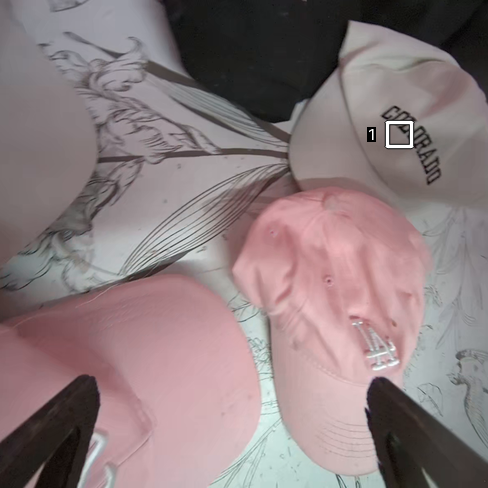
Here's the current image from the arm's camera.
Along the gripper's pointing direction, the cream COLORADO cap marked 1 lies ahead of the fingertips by 21 cm.
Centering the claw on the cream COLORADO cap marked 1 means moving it 16 cm right and 5 cm up.
